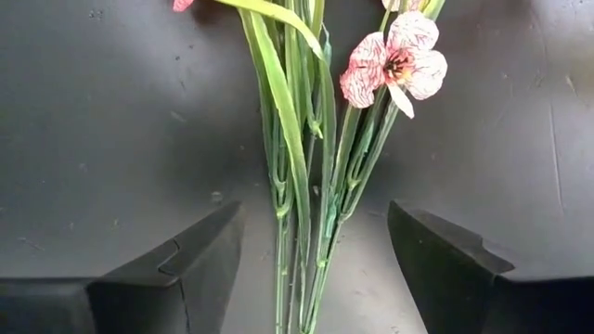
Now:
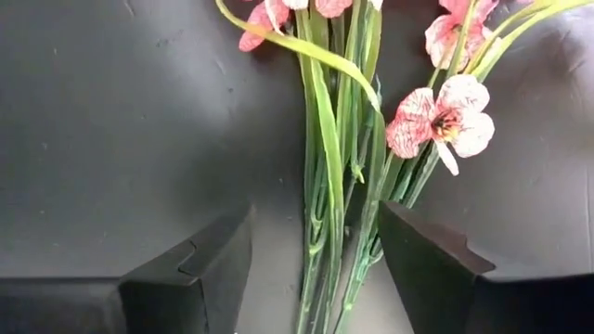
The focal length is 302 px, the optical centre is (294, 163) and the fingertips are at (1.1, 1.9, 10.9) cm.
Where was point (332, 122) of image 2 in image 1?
[283, 80]
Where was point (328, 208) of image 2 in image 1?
[290, 169]
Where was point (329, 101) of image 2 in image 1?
[278, 58]
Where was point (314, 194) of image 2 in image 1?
[274, 155]
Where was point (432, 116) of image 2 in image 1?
[382, 59]
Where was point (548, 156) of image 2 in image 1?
[512, 93]
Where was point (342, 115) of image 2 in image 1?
[291, 71]
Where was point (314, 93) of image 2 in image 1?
[258, 49]
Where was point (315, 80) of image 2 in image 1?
[258, 35]
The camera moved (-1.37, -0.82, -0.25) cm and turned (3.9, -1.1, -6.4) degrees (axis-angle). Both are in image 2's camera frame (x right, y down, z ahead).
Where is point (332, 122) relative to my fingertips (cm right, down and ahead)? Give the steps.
In image 1: (283, 80)
Lens distortion: small
Without the rotation = (283, 80) rotated by (-3.9, 1.1, 6.4) degrees = (297, 101)
Disparity in x = 297 − 332 = -35 px
Pixels from centre = 297 − 294 = 3 px
Depth = (focal length × move right − pixels from centre × move ahead) ÷ disparity = (302 × (-1.37) − 3 × (-0.25)) ÷ (-35) = (-413.74 − (-0.75)) ÷ (-35) = -412.99 ÷ (-35) = 11.8 cm
Right of the camera = (x − centre x) × depth ÷ focal length = (332 − 294) × 11.8 ÷ 302 = 1.5 cm
Down from the camera = (y − centre y) × depth ÷ focal length = (122 − 163) × 11.8 ÷ 302 = -1.6 cm
Offset = (right, down, depth) − fingertips = (1.5, -1.6, 11.8) − (1.1, 1.9, 10.9) = (0.4, -3.5, 0.9) cm
Between the fingers? no
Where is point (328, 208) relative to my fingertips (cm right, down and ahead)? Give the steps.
In image 1: (290, 169)
Lens distortion: small
Without the rotation = (290, 169) rotated by (-3.9, 1.1, 6.4) degrees = (294, 189)
Disparity in x = 294 − 328 = -34 px
Pixels from centre = 294 − 294 = 0 px
Depth = (focal length × move right − pixels from centre × move ahead) ÷ disparity = (302 × (-1.37) − 0 × (-0.25)) ÷ (-34) = (-413.74 − 0) ÷ (-34) = -413.74 ÷ (-34) = 12.2 cm
Right of the camera = (x − centre x) × depth ÷ focal length = (328 − 294) × 12.2 ÷ 302 = 1.4 cm
Down from the camera = (y − centre y) × depth ÷ focal length = (208 − 163) × 12.2 ÷ 302 = 1.8 cm
Offset = (right, down, depth) − fingertips = (1.4, 1.8, 12.2) − (1.1, 1.9, 10.9) = (0.3, -0.1, 1.3) cm
Between the fingers? maybe
